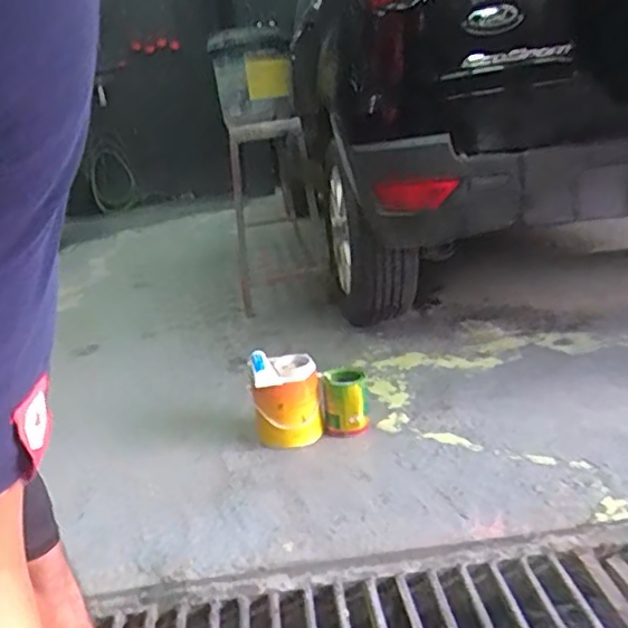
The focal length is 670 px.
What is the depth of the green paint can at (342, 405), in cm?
154.1
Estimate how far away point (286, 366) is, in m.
1.48
